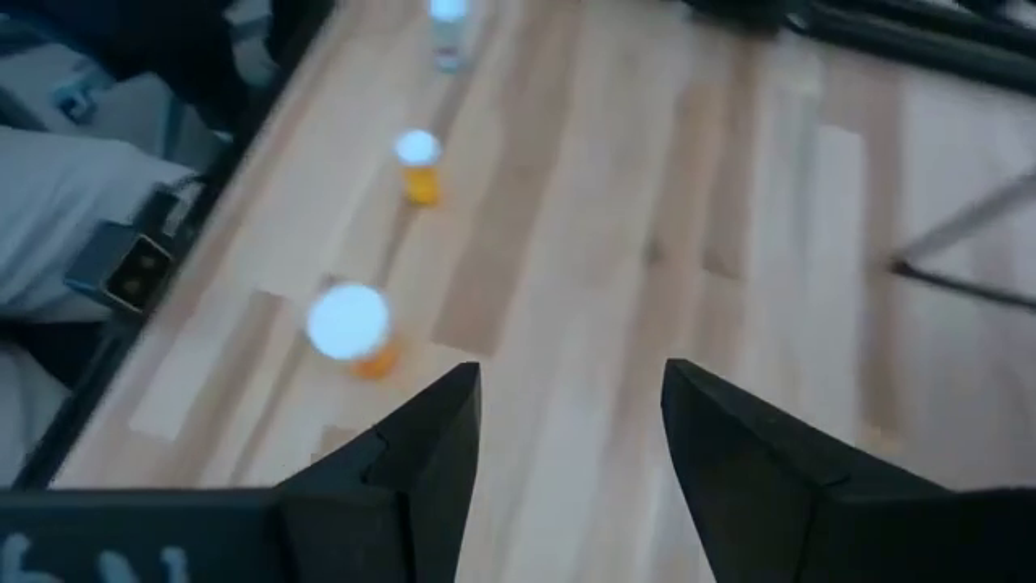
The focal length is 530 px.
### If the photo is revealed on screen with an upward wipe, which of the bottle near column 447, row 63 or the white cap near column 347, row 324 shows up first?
the white cap

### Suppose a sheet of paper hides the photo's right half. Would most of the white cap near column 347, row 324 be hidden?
no

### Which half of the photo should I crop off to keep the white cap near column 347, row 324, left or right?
right

